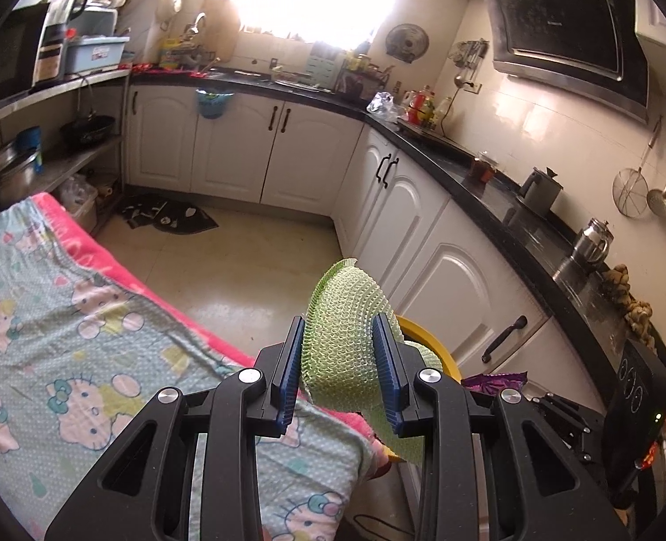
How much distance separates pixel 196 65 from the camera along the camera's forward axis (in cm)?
110.0

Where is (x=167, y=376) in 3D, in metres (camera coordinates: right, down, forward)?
(-0.176, 0.115, 0.237)

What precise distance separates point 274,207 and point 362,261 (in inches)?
26.14

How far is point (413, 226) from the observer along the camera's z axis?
76.6 cm

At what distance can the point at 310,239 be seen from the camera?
1.50 metres

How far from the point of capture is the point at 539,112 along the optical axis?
2.541 ft

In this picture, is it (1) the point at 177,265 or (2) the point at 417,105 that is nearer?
(1) the point at 177,265

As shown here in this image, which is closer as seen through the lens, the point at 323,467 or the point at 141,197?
the point at 323,467

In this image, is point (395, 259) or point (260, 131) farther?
point (260, 131)

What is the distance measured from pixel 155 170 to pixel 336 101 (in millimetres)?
1036

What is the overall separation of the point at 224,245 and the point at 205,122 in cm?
62.0

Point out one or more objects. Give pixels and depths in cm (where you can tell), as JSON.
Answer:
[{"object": "Hello Kitty cloth", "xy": [71, 333]}, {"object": "green foam net pouch", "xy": [347, 333]}, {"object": "dark floor mat", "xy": [169, 211], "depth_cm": 124.7}]

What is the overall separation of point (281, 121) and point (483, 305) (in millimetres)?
1162

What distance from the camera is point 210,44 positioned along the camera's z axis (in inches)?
43.01

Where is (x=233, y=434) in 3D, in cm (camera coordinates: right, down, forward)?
(-2.5, 4.1, 5.5)

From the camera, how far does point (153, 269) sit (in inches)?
38.66

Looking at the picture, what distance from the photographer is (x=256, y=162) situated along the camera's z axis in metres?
1.27

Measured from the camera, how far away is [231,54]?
1225 mm
